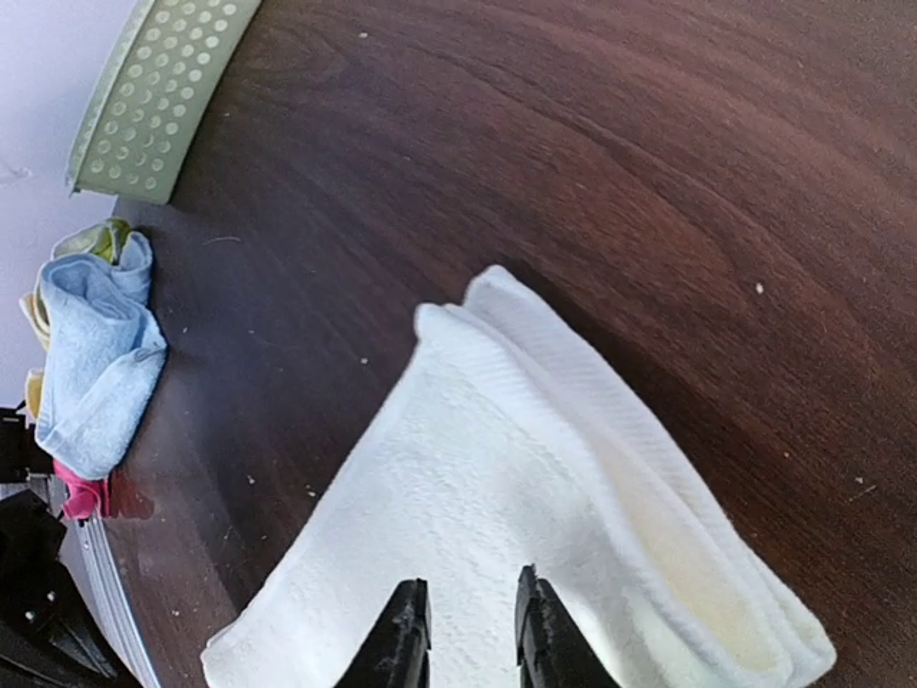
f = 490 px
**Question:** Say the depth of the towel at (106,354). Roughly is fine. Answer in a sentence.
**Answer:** Judging by eye, the towel at (106,354) is 11 inches from the camera.

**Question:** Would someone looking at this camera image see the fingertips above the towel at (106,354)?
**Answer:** No.

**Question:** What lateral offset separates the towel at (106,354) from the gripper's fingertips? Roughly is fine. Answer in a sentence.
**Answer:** For the fingers to line up with the towel at (106,354), the hand should shift 10 inches left.

